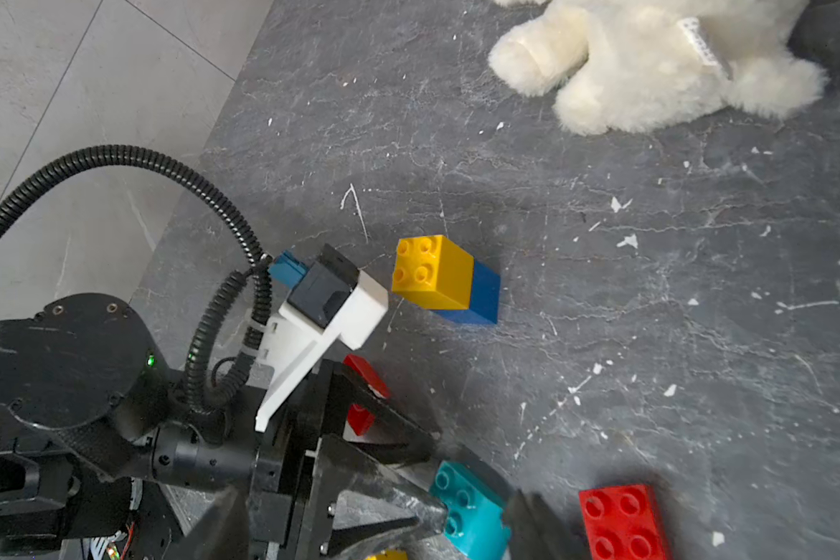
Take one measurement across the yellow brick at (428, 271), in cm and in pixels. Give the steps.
Real size: about 4.7 cm
Edges: (395, 268), (471, 276)
Size in pixels = sqrt((471 - 395)^2 + (276 - 268)^2) = 76 px
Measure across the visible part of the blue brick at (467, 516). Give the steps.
Real size: about 3.4 cm
Edges: (448, 538), (491, 491)
Size in pixels = sqrt((491 - 448)^2 + (538 - 491)^2) = 64 px
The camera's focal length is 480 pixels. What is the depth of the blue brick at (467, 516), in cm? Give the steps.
Depth = focal length * real size / size in pixels = 480 * 3.4 / 64 = 25.5 cm
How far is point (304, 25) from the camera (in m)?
0.63
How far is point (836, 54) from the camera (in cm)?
25.0
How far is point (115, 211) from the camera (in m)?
0.73
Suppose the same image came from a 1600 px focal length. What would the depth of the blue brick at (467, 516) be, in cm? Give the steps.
Depth = focal length * real size / size in pixels = 1600 * 3.4 / 64 = 85.0 cm
